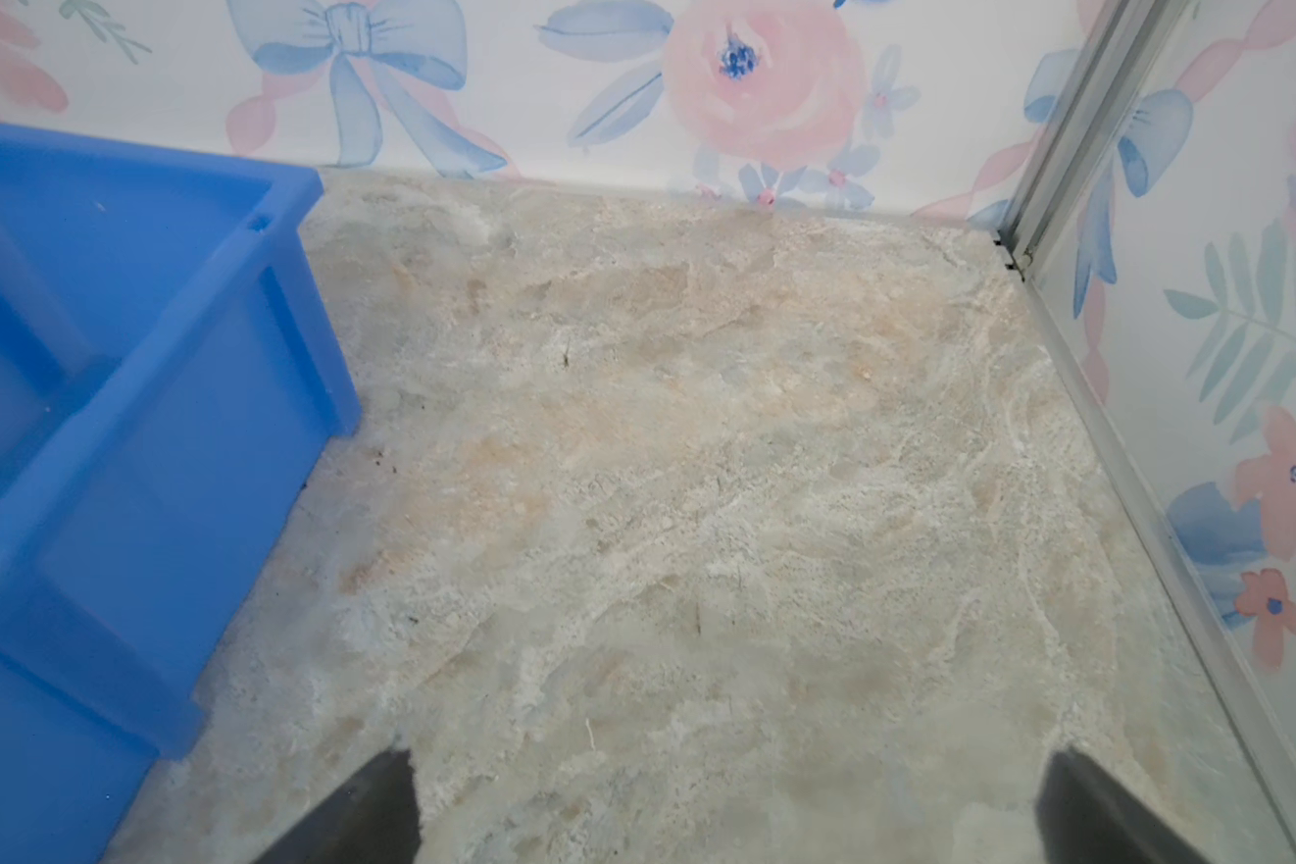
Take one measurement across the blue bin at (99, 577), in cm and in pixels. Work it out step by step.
Real span: about 24.1 cm
Edge pixels: (99, 140), (99, 857)
Span in the image = 857 - 140 = 717 px
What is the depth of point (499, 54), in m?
0.45
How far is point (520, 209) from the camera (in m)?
0.46
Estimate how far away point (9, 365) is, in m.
0.29
